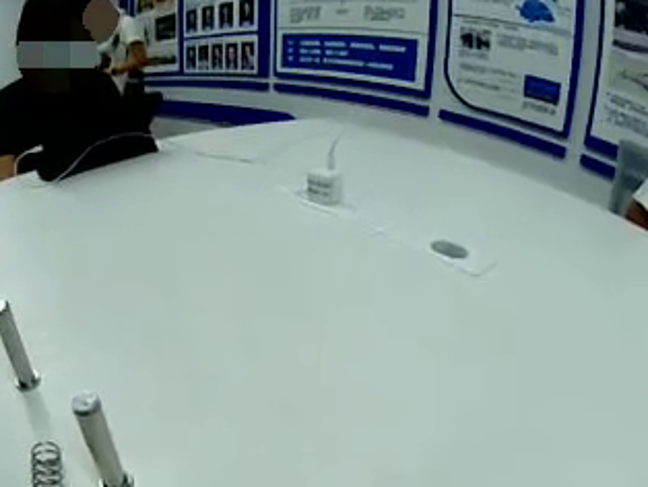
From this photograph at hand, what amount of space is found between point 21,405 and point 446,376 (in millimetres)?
260

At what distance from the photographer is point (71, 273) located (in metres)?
0.336

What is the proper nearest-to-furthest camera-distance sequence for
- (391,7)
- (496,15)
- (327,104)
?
(496,15) → (391,7) → (327,104)

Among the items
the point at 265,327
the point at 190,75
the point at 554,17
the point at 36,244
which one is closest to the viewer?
the point at 265,327

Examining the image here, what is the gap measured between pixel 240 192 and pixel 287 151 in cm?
26.5

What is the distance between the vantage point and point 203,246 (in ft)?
1.303

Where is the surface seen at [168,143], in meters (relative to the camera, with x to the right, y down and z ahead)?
(-0.306, -0.214, 0.834)

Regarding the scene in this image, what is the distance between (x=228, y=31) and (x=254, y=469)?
3.340 m

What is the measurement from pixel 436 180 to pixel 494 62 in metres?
1.536

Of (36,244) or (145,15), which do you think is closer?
(36,244)

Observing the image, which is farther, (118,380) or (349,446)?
(118,380)

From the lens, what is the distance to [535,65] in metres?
1.719

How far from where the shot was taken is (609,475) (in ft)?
0.622

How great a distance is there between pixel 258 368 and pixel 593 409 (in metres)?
0.228

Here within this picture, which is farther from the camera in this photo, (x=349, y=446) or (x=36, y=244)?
(x=36, y=244)

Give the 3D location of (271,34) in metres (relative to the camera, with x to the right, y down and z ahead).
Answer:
(-0.301, -1.439, 2.710)

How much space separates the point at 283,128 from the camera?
1.020 meters

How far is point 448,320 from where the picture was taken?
31.8 cm

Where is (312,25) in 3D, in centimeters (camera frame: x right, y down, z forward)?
(-2.6, -136.9, 248.6)

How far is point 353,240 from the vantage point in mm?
437

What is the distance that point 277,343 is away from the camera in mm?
274

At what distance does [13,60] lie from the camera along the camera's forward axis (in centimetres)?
322.8

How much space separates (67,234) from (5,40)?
14.185 ft
